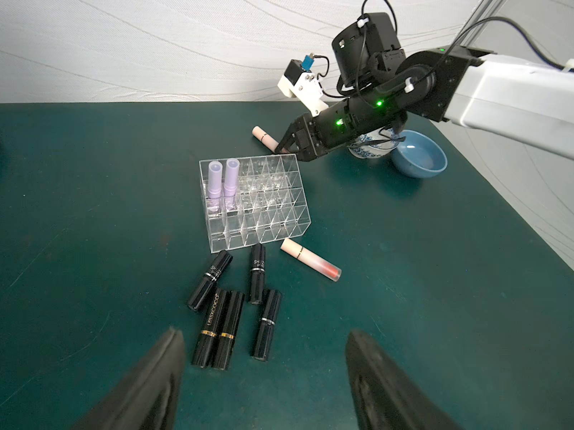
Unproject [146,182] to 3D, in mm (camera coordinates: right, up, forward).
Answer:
(-218, 47, 353)

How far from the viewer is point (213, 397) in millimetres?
250

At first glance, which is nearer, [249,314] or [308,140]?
[249,314]

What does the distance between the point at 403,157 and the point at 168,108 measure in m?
0.47

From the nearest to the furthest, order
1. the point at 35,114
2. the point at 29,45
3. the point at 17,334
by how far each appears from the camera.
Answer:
the point at 17,334 < the point at 29,45 < the point at 35,114

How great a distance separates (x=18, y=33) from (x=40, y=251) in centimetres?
31.5

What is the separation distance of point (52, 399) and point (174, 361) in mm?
245

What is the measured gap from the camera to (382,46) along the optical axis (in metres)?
0.28

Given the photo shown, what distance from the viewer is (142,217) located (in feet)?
1.06

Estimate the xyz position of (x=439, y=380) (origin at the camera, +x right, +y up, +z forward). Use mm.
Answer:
(192, -196, 331)

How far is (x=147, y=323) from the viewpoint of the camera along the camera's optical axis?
0.26 metres

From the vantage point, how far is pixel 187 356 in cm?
26.0

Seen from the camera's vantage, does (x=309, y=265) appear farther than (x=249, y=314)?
Yes

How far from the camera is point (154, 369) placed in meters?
0.07

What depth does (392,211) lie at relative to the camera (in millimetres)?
469

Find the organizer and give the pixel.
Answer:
(261, 208)

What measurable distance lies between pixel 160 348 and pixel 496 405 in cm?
43.9

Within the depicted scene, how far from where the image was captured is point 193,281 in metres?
0.30
